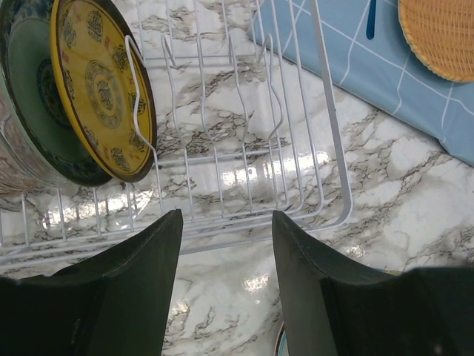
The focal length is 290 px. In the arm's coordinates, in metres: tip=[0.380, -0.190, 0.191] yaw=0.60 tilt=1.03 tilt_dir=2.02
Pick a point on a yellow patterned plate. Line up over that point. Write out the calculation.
Yellow patterned plate: pixel (100, 89)
Where the gripper would land: (194, 220)
Gap right in the image ≈ -0.084 m
Gap up in the image ≈ 0.102 m
Image right, in the arm's axes = (cos(yaw), sin(yaw)) = (cos(0.60), sin(0.60)) = (0.825, 0.565)
Image up, in the arm's axes = (-sin(yaw), cos(yaw)) = (-0.565, 0.825)
Move = gap right × image right + gap up × image up = -0.084 × (0.825, 0.565) + 0.102 × (-0.565, 0.825) = (-0.127, 0.037) m
Target = tip + move = (0.380, -0.190) + (-0.127, 0.037) = (0.253, -0.153) m
Distance to move = √((-0.127)² + 0.037²) = 0.132 m
Already lined up (within 0.02 m)? 0.132 ≥ 0.02, so no
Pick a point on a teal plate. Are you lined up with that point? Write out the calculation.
Teal plate: pixel (33, 111)
Where the gripper would land: (194, 220)
Gap right in the image ≈ -0.118 m
Gap up in the image ≈ 0.071 m
Image right, in the arm's axes = (cos(yaw), sin(yaw)) = (cos(0.60), sin(0.60)) = (0.825, 0.565)
Image up, in the arm's axes = (-sin(yaw), cos(yaw)) = (-0.565, 0.825)
Move = gap right × image right + gap up × image up = -0.118 × (0.825, 0.565) + 0.071 × (-0.565, 0.825) = (-0.137, -0.008) m
Target = tip + move = (0.380, -0.190) + (-0.137, -0.008) = (0.243, -0.198) m
Distance to move = √((-0.137)² + (-0.008)²) = 0.137 m
Lined up (within 0.02 m)? 0.137 ≥ 0.02, so no
